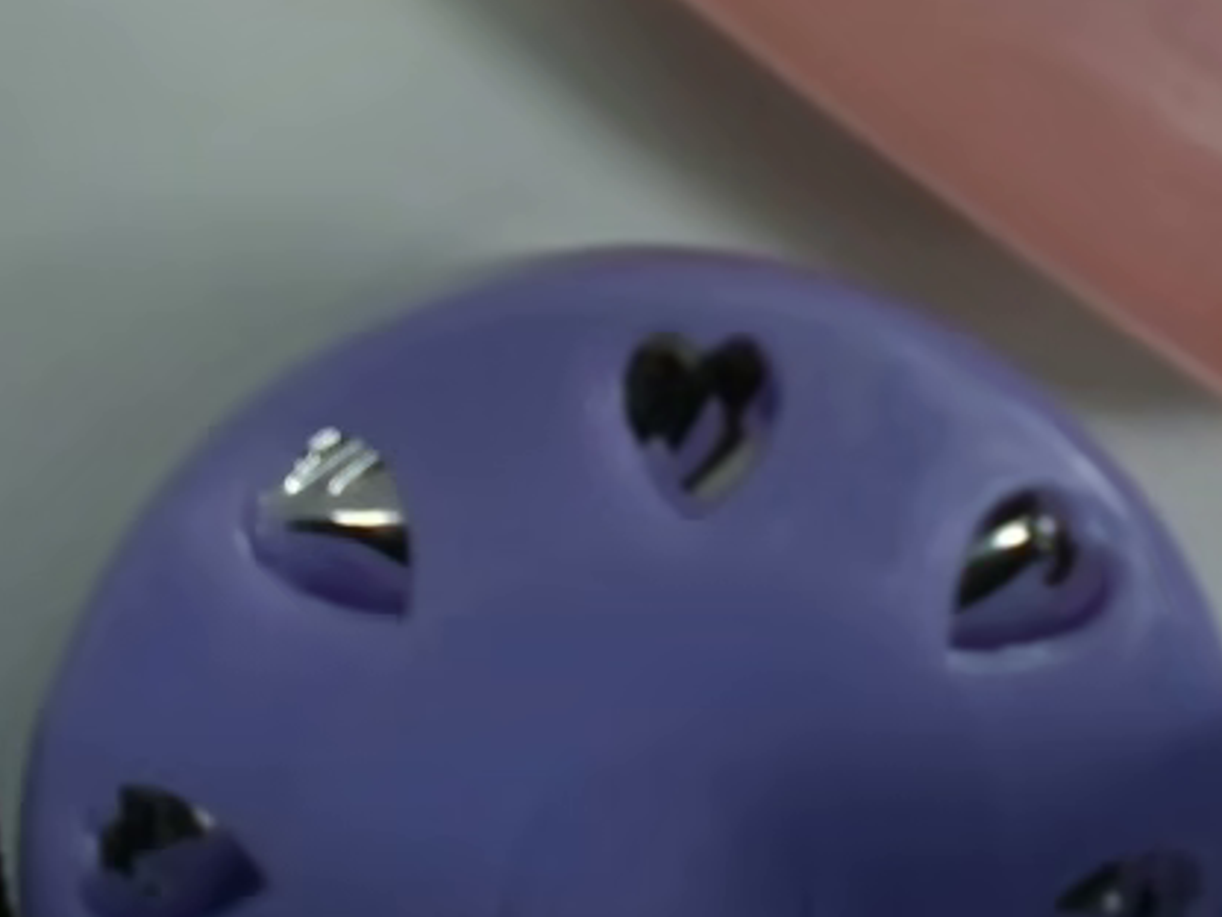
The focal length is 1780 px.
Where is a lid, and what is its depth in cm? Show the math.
Pixel: (644, 827)
Opposite edges: (80, 620), (1211, 620)
Span in the image = 1211 - 80 = 1131 px
Real span: about 6.4 cm
Depth = focal length * real span / span in the image = 1780 * 6.4 / 1131 = 10.1 cm
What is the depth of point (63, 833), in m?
0.099
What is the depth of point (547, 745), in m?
0.100
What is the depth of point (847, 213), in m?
0.150
